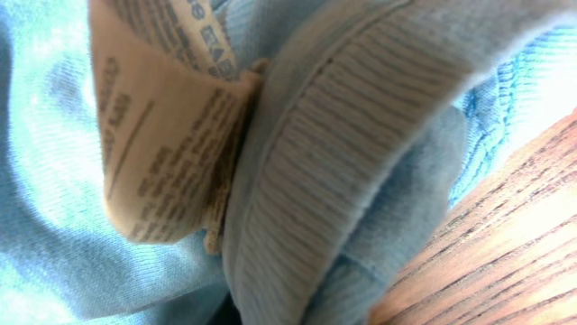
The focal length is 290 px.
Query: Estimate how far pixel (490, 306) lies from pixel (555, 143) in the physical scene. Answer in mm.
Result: They're about 59 millimetres apart.
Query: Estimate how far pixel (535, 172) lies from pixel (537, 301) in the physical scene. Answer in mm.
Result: They're about 47 millimetres apart.
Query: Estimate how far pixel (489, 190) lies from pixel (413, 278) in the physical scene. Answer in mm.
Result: They're about 39 millimetres apart.
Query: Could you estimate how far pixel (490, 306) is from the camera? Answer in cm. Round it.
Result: It's roughly 10 centimetres from the lens.
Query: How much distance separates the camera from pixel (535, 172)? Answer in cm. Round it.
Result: Roughly 8 centimetres.
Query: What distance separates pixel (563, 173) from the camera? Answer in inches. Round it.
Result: Estimated at 3 inches.
